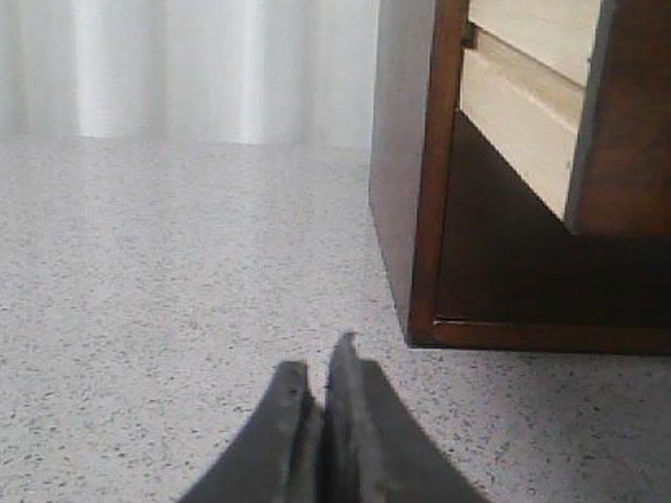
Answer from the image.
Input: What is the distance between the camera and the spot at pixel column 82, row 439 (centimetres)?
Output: 29.1
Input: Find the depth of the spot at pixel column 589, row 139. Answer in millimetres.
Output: 191
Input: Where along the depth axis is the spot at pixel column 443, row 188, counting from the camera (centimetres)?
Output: 34.9
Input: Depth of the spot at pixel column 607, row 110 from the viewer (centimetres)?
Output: 18.8
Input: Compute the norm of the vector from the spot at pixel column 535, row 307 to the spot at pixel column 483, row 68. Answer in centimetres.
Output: 12.2
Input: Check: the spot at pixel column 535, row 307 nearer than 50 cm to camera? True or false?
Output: True
